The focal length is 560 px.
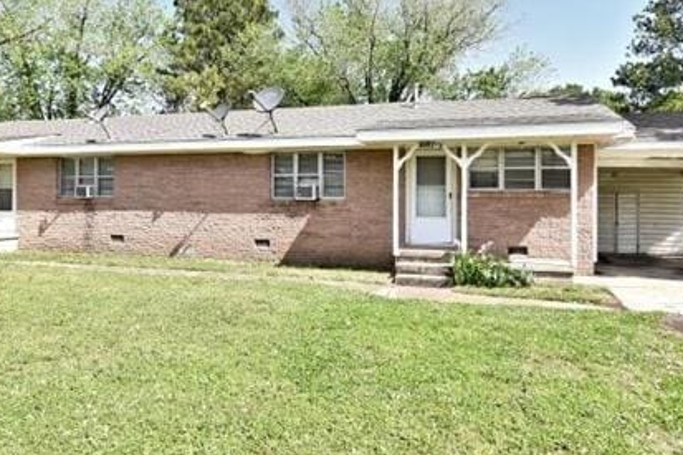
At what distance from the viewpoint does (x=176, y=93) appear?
3011 centimetres

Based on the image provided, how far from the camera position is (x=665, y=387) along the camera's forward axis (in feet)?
16.4

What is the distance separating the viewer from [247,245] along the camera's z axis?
515 inches

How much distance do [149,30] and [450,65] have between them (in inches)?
630

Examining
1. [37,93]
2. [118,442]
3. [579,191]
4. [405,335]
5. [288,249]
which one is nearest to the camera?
[118,442]

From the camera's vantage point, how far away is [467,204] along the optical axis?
37.6 feet

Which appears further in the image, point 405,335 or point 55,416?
point 405,335

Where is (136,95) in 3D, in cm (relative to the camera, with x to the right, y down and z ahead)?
(-1155, -747, 3087)

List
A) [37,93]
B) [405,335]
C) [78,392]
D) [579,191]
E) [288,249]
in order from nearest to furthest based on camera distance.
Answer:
1. [78,392]
2. [405,335]
3. [579,191]
4. [288,249]
5. [37,93]

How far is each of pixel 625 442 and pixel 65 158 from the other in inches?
562

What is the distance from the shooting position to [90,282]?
9701 mm

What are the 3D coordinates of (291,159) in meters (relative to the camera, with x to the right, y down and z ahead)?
(-1.14, -1.57, 12.79)

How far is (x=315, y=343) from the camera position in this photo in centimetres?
610

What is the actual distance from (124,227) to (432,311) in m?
9.19

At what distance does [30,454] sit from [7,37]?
2548 cm

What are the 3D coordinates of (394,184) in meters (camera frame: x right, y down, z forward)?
(1.07, -0.89, 11.43)

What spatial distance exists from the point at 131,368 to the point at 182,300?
9.73ft

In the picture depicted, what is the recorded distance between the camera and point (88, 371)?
5.16 meters

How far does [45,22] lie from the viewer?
24232 millimetres

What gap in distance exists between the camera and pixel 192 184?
1342 centimetres

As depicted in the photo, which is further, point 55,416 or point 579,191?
point 579,191

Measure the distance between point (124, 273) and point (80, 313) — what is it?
359cm

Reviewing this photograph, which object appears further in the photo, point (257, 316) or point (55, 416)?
point (257, 316)
